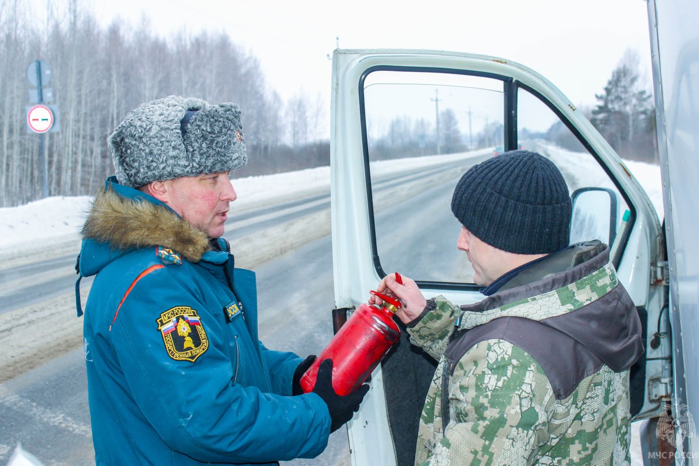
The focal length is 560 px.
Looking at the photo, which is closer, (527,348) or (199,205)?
(527,348)

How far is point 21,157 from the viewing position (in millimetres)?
33773

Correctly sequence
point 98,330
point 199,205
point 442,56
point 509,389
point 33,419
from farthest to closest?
1. point 33,419
2. point 442,56
3. point 199,205
4. point 98,330
5. point 509,389

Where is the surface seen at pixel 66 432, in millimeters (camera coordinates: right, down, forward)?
(-1988, 1405, 3938)

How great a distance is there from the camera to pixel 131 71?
3699 cm

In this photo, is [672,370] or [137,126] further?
[672,370]

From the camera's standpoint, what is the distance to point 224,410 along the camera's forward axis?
4.84 feet

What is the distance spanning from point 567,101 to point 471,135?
42cm

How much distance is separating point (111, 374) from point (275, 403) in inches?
18.5

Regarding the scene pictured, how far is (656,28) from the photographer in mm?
1886

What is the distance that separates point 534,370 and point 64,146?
37.5 metres

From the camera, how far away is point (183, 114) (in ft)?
5.67

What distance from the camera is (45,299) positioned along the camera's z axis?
706 centimetres

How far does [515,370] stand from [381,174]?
1277mm

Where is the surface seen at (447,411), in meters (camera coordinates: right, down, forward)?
(0.26, 0.47, 1.49)

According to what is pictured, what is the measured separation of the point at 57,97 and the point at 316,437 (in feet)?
120

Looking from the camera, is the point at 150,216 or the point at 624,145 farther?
the point at 624,145

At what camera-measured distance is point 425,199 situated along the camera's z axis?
2716 mm

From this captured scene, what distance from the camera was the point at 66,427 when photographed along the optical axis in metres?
4.00

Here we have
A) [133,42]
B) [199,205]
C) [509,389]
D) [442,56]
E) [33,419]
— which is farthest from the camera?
[133,42]

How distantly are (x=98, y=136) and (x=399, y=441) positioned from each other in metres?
37.7

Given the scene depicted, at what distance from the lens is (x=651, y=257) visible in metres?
2.49

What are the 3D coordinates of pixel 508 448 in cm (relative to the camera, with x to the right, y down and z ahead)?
(36, 49, 127)
